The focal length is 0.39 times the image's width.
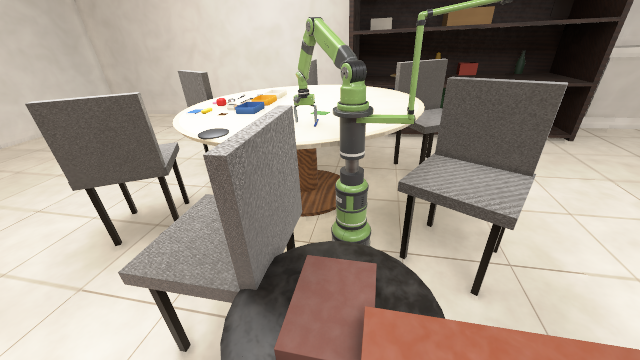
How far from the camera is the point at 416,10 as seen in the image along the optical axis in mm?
3558

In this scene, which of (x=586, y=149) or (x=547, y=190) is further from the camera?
(x=586, y=149)

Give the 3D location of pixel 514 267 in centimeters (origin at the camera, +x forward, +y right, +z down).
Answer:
(151.5, 111.1, 50.0)

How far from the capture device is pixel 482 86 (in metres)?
1.35

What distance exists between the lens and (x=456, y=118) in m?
1.50

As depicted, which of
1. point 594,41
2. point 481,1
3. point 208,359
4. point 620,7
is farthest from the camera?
point 594,41

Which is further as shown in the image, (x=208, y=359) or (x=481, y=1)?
(x=208, y=359)

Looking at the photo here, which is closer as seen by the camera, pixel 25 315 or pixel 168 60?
pixel 25 315

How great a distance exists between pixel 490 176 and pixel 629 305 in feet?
2.88

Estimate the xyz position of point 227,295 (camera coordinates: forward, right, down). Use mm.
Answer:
(832, -290, 362)

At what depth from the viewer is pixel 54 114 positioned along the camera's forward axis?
1.38 m

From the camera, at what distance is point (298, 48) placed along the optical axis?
4.20 meters

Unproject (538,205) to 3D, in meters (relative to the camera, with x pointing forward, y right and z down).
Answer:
(2.031, 1.673, 0.195)

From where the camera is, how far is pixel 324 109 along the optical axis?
5.900ft

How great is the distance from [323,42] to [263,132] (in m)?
0.57

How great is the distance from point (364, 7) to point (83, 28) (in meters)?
5.01

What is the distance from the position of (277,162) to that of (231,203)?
0.28 meters

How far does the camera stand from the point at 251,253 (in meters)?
0.75

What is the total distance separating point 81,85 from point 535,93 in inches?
257.34

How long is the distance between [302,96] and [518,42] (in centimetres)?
367.1

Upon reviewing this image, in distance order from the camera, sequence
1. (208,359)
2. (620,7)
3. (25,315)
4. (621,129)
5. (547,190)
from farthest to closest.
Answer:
(621,129), (620,7), (547,190), (25,315), (208,359)

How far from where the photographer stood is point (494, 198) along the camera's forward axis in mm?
1199

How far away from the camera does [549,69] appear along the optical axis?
3554 mm
